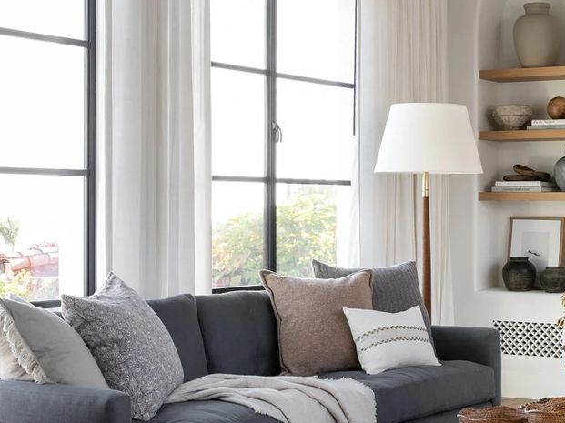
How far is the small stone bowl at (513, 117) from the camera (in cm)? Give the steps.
Edges: (489, 116), (532, 116)
Real span ≈ 26.7 cm
Apparent span = 532 - 489 = 43 px
Focal length ≈ 1150 px
Distance = focal length × real span / apparent span = 1150 × 26.7 / 43 = 714.1 cm
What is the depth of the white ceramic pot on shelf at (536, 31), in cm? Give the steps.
Edges: (536, 2), (536, 67)
Real span ≈ 40.7 cm
Apparent span = 67 - 2 = 65 px
Distance = focal length × real span / apparent span = 1150 × 40.7 / 65 = 720.1 cm
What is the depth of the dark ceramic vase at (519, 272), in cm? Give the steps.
Edges: (519, 256), (519, 292)
Real span ≈ 22.0 cm
Apparent span = 292 - 256 = 36 px
Distance = focal length × real span / apparent span = 1150 × 22.0 / 36 = 702.8 cm
